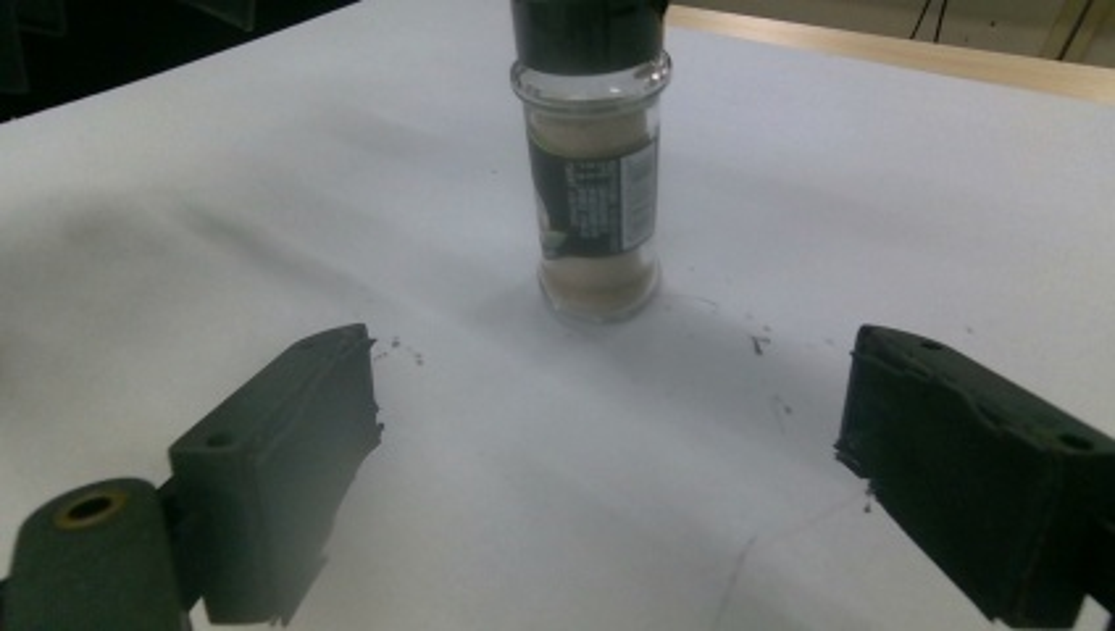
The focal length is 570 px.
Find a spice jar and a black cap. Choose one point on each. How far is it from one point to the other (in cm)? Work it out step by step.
Spice jar: at (590, 72), depth ≈ 13.3 cm
Black cap: at (579, 35), depth ≈ 12.8 cm
Offset across the image ≈ 0.7 cm
Depth offset = 13.3 - 12.8 = 0.5 cm
Total distance = sqrt(offset across the image^2 + depth offset^2) = sqrt(0.7^2 + 0.5^2) = 0.9 cm
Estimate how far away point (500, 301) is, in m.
0.203
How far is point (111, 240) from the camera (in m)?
0.257
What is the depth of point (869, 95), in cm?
28.9
